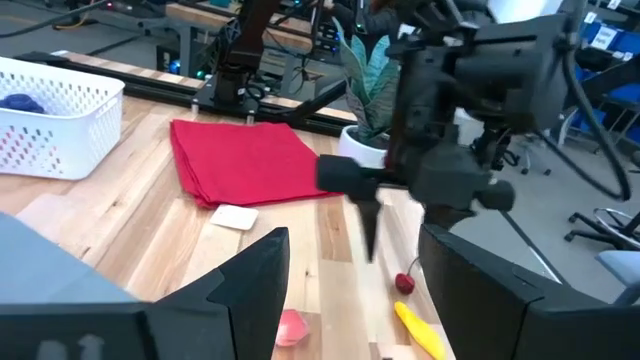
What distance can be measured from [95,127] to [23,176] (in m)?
0.10

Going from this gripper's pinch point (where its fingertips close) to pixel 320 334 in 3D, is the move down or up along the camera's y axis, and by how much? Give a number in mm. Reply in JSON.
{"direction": "down", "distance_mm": 118}

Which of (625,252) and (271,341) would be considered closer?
(271,341)

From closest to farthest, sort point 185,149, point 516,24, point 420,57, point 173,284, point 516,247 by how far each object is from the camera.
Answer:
point 516,24 < point 420,57 < point 173,284 < point 185,149 < point 516,247

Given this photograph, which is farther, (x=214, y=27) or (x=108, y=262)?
(x=214, y=27)

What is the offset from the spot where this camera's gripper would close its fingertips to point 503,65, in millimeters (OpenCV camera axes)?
(117, -102, 116)

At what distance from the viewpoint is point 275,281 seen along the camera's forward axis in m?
0.09

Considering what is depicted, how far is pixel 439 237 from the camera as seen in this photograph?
9.3 cm

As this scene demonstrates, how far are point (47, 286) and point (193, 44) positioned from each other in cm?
185.5

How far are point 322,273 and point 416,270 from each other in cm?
12.3

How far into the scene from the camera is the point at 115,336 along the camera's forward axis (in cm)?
3.6

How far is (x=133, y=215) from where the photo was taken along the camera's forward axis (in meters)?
0.36

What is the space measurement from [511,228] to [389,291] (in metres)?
2.36

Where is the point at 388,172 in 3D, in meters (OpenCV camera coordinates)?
(0.061, -0.010, 0.305)

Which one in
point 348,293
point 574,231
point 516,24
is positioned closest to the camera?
point 516,24

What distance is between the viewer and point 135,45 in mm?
3647

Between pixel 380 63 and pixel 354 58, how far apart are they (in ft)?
0.27

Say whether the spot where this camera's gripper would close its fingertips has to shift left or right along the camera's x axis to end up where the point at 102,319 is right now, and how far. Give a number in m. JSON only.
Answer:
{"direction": "left", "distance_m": 0.035}

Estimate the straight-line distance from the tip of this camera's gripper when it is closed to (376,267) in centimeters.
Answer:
29.2

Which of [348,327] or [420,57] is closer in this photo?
[420,57]

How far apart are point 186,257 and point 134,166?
186 millimetres

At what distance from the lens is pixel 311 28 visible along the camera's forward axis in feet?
6.61

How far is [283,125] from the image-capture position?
64.5cm

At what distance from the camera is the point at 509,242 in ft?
7.07

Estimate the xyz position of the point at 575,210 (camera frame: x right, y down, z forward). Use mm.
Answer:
(2257, 243, 2868)

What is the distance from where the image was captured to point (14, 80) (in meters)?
0.43

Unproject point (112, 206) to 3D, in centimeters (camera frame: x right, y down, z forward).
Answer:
(-23.8, 2.6, 36.2)
